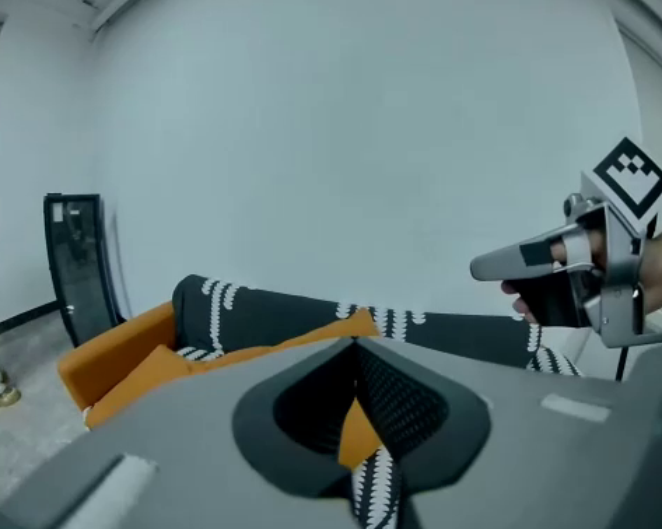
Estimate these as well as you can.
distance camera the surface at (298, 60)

60 centimeters or so.

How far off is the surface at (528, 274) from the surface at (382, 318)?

About 61 centimeters, straight-line.

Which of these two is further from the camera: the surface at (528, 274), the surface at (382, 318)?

The surface at (382, 318) is more distant.

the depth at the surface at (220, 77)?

68 centimeters, roughly.

